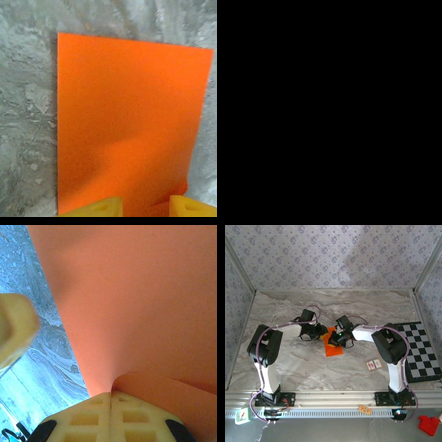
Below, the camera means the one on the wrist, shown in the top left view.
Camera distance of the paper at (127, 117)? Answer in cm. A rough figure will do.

approx. 11 cm

